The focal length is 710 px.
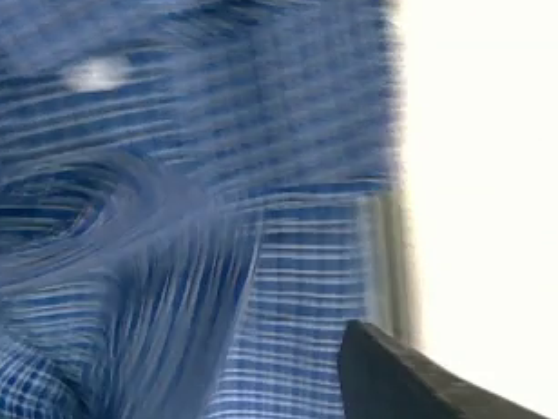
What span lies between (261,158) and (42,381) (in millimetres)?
110

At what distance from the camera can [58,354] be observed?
0.788ft

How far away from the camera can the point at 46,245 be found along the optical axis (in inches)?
8.90

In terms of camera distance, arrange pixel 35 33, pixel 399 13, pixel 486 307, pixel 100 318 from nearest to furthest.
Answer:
pixel 35 33 → pixel 100 318 → pixel 399 13 → pixel 486 307

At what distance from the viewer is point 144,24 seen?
217mm

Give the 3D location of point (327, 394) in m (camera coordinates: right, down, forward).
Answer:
(0.019, 0.074, 0.286)

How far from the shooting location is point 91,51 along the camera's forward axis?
0.691ft

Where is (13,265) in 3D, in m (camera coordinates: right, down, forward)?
(-0.086, 0.018, 0.222)

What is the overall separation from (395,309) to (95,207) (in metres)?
0.141

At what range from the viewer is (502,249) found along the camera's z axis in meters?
0.321

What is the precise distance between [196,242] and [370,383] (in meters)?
0.121

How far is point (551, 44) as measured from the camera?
30.6cm

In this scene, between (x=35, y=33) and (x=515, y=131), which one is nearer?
(x=35, y=33)

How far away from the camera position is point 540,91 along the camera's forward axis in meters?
0.310

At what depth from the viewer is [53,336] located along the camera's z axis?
236 mm

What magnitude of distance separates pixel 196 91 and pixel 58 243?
6.7 centimetres

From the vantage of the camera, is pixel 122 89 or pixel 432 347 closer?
pixel 122 89

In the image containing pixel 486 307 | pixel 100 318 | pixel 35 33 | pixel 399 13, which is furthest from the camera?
pixel 486 307

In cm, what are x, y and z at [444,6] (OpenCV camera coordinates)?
(6.1, -7.6, 28.4)

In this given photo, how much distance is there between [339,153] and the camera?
24.0 cm

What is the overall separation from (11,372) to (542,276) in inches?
9.13

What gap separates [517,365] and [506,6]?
0.158 m

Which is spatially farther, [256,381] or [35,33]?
[256,381]
